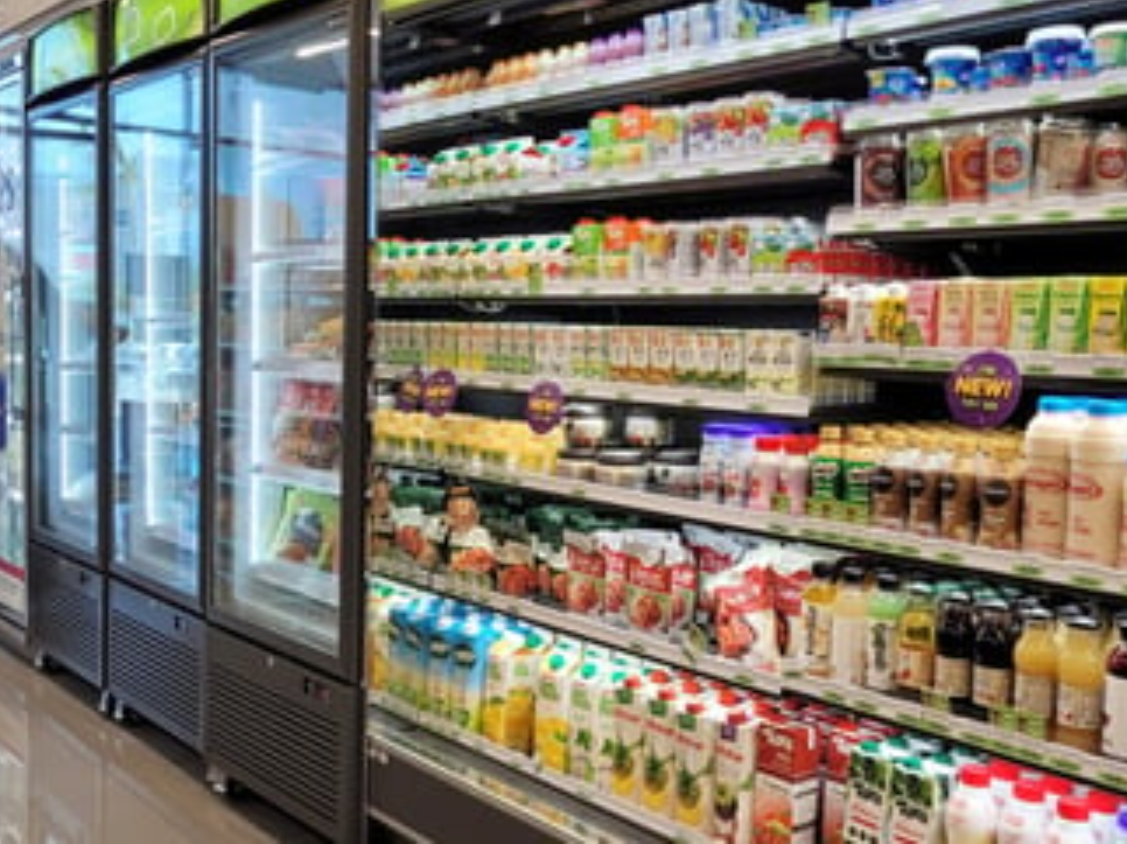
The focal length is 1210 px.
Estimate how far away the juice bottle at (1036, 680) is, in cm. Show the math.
Opposite edges: (1036, 607), (1036, 735)
Physical size ≈ 21.4 cm
Size in the image = 735 - 607 = 128 px
Depth = focal length · physical size / size in the image = 1210 · 21.4 / 128 = 202.3 cm
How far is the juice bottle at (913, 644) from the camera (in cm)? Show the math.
Opposite edges: (919, 580), (914, 693)
Physical size ≈ 20.7 cm
Size in the image = √((919 - 914)² + (693 - 580)²) = 113 px
Depth = focal length · physical size / size in the image = 1210 · 20.7 / 113 = 221.7 cm
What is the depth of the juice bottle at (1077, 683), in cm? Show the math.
Opposite edges: (1082, 615), (1077, 748)
Physical size ≈ 21.7 cm
Size in the image = √((1082 - 1077)² + (748 - 615)²) = 133 px
Depth = focal length · physical size / size in the image = 1210 · 21.7 / 133 = 197.4 cm
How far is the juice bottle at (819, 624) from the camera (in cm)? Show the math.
Opposite edges: (824, 561), (814, 672)
Physical size ≈ 22.0 cm
Size in the image = √((824 - 814)² + (672 - 561)²) = 111 px
Depth = focal length · physical size / size in the image = 1210 · 22.0 / 111 = 239.8 cm
